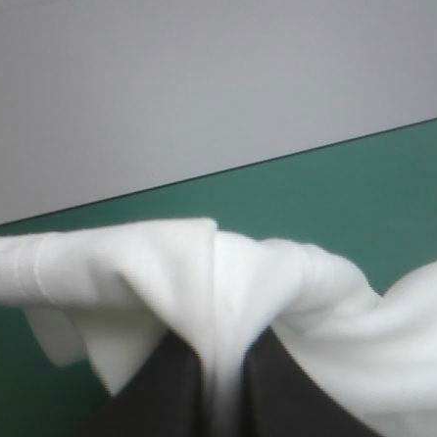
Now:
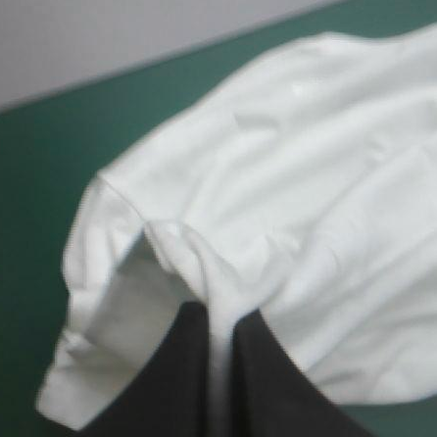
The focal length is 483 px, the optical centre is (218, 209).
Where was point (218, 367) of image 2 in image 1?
moved
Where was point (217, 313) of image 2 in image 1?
moved
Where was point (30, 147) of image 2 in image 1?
hidden
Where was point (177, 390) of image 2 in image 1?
on the gripper
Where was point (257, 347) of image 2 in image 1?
on the gripper
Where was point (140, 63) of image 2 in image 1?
[209, 180]
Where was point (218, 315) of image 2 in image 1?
moved
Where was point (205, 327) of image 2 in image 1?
on the gripper
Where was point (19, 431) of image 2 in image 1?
out of view
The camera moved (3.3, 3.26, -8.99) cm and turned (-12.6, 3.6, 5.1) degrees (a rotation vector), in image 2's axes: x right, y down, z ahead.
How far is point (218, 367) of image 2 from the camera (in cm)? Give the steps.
In image 1: it moved, so can't triangulate
Estimated depth: about 10.4 cm
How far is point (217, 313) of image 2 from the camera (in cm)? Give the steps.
In image 1: it moved, so can't triangulate
Estimated depth: about 10.6 cm
